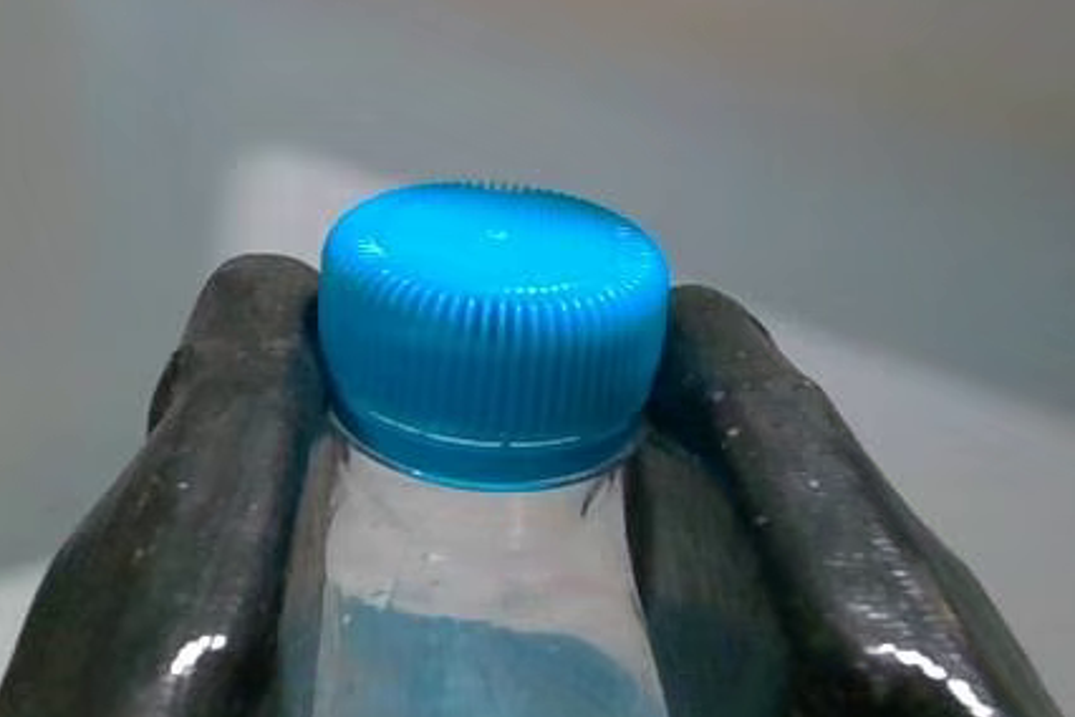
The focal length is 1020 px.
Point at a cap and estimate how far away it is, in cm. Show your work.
Pixel: (493, 319)
Opposite edges: (317, 322), (661, 353)
Apparent size = sqrt((661 - 317)^2 + (353 - 322)^2) = 345 px
Actual size ≈ 2.7 cm
Distance from the camera = focal length * actual size / apparent size = 1020 * 2.7 / 345 = 8.0 cm
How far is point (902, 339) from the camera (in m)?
0.168
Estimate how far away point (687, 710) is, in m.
0.075
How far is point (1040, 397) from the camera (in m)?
0.161
